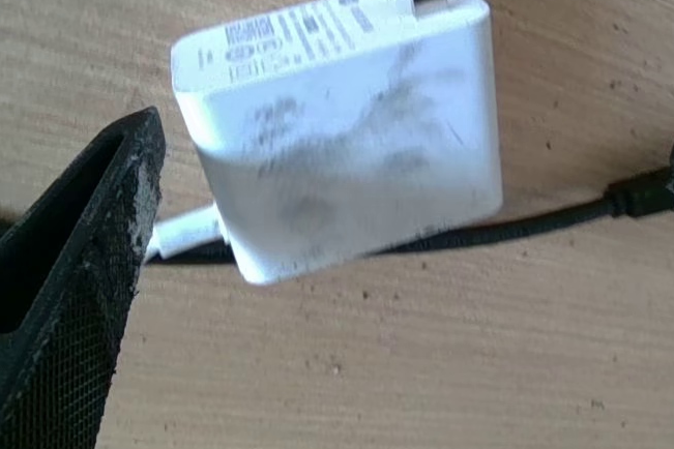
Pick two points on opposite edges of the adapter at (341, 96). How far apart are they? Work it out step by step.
Physical span: about 5.5 cm
Edges: (193, 141), (492, 51)
Span in the image = sqrt((492 - 193)^2 + (141 - 51)^2) = 312 px
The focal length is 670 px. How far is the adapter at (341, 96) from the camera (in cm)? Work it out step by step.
Distance = focal length * physical span / span in the image = 670 * 5.5 / 312 = 11.8 cm
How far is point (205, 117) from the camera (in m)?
0.115
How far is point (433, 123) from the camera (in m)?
0.124
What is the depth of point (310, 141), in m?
0.120
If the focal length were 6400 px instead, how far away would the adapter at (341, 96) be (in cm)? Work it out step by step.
Distance = focal length * physical span / span in the image = 6400 * 5.5 / 312 = 112.8 cm
